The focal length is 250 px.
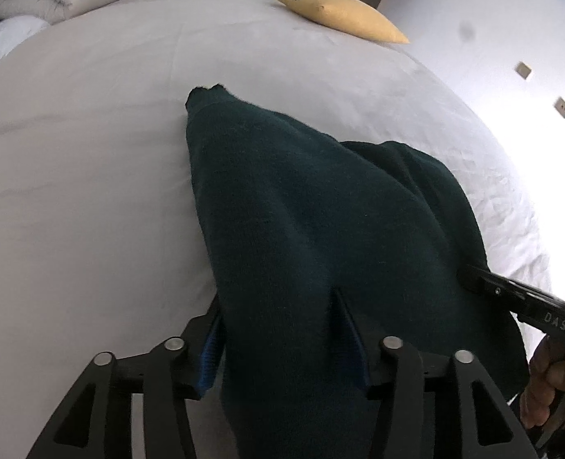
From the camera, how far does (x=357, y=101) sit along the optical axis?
29.6cm

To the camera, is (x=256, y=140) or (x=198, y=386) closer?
(x=198, y=386)

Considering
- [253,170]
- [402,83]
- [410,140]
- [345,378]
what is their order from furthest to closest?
[402,83] > [410,140] > [253,170] > [345,378]

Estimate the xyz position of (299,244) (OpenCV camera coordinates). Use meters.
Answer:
(0.009, 0.007, 0.128)

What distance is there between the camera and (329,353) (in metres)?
0.102

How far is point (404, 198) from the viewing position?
6.49 inches

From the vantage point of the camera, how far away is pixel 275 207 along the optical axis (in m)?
0.132

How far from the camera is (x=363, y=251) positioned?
0.141 metres

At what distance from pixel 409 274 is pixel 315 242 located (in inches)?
2.46

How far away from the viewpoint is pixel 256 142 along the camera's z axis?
156 millimetres

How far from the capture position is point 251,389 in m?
0.091

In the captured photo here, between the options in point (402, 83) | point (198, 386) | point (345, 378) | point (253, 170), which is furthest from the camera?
point (402, 83)

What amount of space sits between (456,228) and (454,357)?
14.7cm

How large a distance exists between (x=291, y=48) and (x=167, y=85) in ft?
0.808

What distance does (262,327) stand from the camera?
10.1 cm

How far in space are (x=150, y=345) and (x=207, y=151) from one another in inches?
4.85

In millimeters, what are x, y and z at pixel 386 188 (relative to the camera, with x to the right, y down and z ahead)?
(75, -30, 169)

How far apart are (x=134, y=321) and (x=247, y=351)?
0.071 meters

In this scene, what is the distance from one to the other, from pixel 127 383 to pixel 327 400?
8.3 centimetres

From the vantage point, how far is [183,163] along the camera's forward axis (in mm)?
181

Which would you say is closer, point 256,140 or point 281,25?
point 256,140

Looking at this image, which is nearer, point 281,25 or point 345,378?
point 345,378

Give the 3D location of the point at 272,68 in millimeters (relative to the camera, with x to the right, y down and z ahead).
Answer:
(-13, -206, 274)
